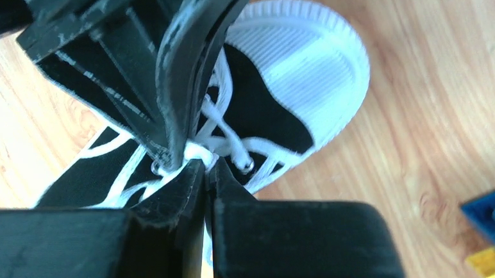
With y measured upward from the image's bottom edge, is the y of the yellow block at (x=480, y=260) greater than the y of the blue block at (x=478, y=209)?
no

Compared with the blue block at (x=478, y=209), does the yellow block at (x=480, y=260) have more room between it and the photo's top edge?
yes

